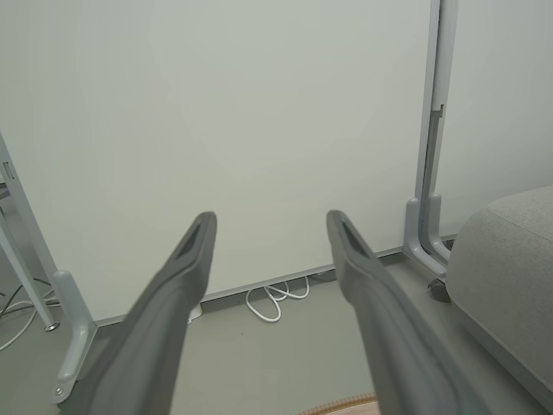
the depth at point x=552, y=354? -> Somewhere near 0.410 metres.
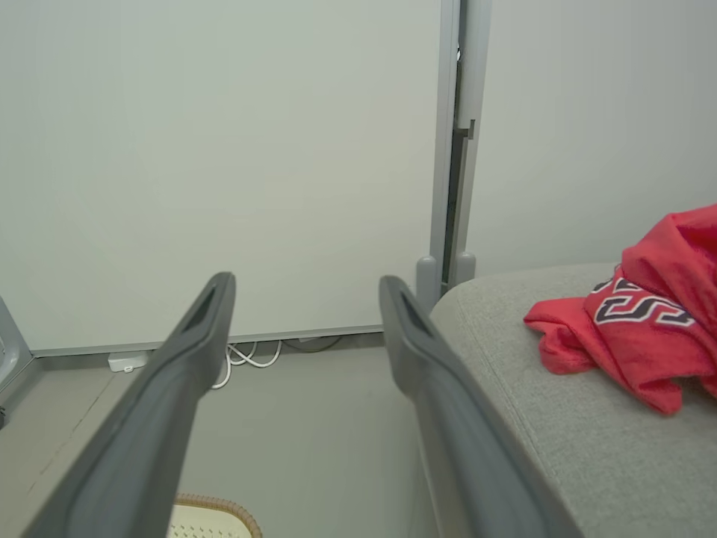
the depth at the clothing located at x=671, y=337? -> Somewhere near 0.265 metres.
